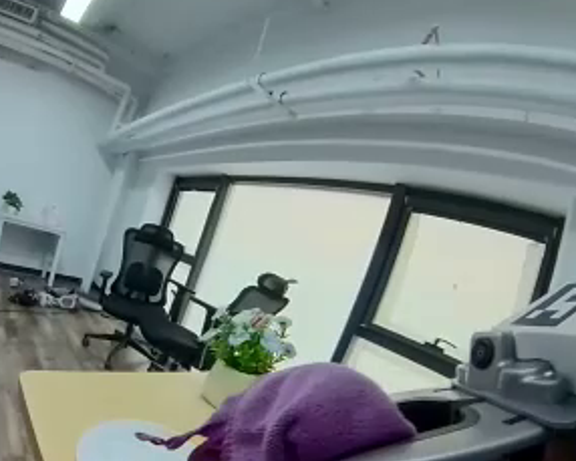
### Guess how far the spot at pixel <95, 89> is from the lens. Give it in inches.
The distance from the camera to the spot at pixel <95, 89> is 143.5 inches.

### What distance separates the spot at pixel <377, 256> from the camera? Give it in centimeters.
In camera coordinates, the spot at pixel <377, 256> has a depth of 191.0 centimeters.

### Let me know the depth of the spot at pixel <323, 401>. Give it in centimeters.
From the viewpoint of this photo, the spot at pixel <323, 401> is 11.4 centimeters away.

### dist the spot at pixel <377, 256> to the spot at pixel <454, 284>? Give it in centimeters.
Between the spot at pixel <377, 256> and the spot at pixel <454, 284>, the distance is 46.2 centimeters.

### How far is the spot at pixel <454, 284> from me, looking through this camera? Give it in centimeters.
The estimated depth of the spot at pixel <454, 284> from the camera is 169.3 centimeters.

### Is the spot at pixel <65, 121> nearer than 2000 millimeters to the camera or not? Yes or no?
No

